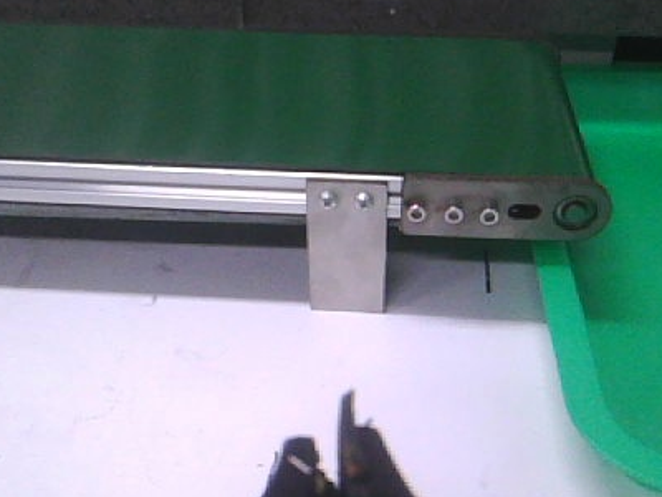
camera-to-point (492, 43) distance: 43.8 cm.
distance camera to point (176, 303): 37.2 cm.
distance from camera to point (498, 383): 32.8 cm.
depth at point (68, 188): 34.7 cm.
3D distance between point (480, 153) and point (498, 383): 9.5 cm.
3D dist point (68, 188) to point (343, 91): 13.5 cm.
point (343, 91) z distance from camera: 39.2 cm.
